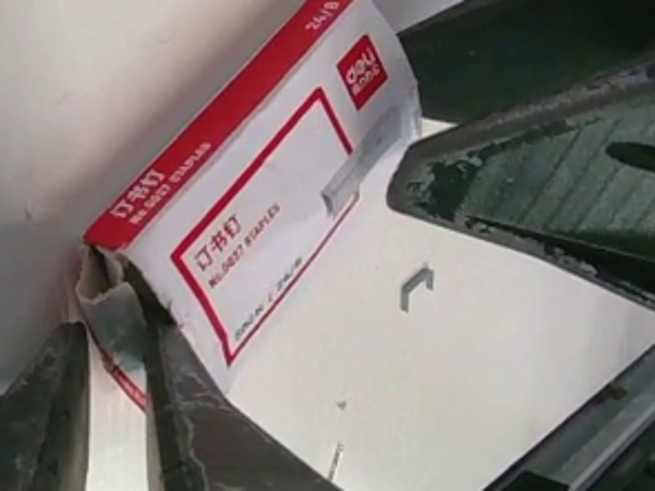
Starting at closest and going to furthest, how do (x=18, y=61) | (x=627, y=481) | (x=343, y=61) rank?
(x=18, y=61)
(x=343, y=61)
(x=627, y=481)

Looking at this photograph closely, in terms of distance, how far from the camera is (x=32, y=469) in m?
0.08

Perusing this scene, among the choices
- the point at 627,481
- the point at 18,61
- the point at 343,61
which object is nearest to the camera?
the point at 18,61

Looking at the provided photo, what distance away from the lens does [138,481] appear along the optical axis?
173mm

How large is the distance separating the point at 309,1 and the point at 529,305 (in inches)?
7.00

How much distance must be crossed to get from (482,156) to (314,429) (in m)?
0.09

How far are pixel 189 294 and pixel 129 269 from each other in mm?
11

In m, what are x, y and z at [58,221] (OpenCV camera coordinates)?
(-0.040, -0.004, 0.139)

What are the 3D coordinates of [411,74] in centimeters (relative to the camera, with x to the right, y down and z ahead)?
(1.5, -3.2, 18.5)

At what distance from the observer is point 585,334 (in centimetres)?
38.8

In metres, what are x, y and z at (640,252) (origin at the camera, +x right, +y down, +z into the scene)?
(0.053, 0.001, 0.181)

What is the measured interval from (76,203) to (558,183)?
0.264 ft

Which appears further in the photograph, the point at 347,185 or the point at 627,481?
the point at 627,481

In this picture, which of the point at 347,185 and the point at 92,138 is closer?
the point at 92,138

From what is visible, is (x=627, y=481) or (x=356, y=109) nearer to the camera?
(x=356, y=109)

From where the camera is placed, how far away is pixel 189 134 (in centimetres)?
15.6

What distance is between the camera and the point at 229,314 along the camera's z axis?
0.15 meters

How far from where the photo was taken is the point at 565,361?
376mm

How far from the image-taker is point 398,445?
27.0 centimetres

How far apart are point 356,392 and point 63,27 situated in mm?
135

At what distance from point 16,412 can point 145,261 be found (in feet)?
0.14

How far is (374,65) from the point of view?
176 millimetres

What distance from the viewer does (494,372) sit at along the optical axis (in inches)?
12.46
